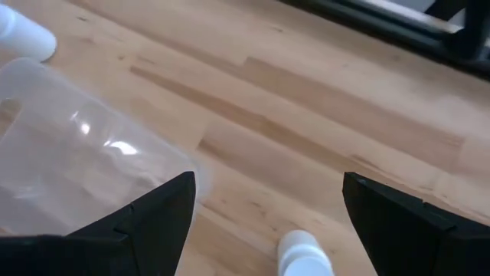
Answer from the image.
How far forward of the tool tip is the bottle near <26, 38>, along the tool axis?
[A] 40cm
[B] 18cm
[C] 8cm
B
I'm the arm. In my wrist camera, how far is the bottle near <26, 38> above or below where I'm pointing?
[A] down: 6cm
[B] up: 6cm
B
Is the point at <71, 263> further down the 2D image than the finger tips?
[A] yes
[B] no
A
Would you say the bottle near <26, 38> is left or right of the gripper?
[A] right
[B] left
B
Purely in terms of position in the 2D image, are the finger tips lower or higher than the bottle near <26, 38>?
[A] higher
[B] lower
B
